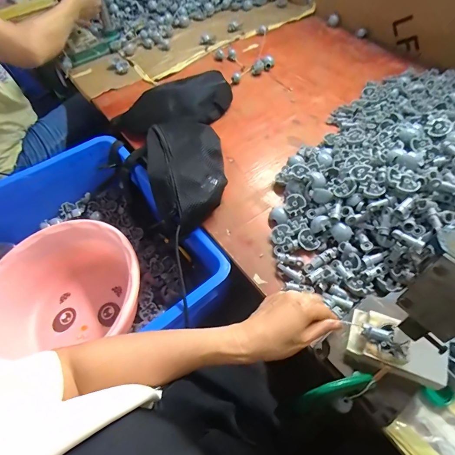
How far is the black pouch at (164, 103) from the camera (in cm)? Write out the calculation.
Edge pixels: (111, 125), (231, 91)
Physical size ≈ 29.3 cm
Size in the image = √((231 − 111)² + (125 − 91)²) = 125 px
Focal length ≈ 310 px
Distance from the camera = focal length × physical size ÷ size in the image = 310 × 29.3 ÷ 125 = 72.7 cm
